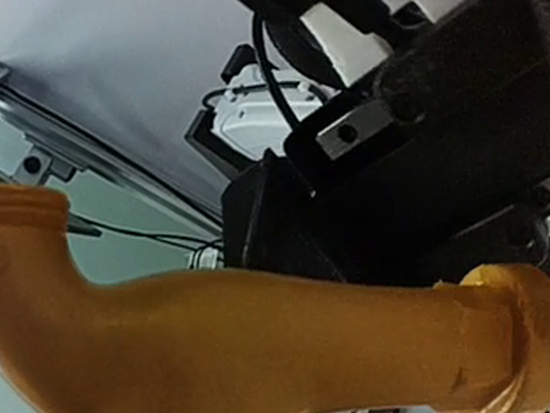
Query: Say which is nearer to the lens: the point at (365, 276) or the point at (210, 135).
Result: point at (365, 276)
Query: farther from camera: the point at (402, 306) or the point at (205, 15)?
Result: point at (205, 15)
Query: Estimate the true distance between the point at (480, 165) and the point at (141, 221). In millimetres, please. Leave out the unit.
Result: 722
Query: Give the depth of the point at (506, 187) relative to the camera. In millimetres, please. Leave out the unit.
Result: 163
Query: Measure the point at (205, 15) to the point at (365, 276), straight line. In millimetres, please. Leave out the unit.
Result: 556
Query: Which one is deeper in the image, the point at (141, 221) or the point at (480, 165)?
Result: point at (141, 221)
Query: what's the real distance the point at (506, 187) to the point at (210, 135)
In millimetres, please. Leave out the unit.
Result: 335
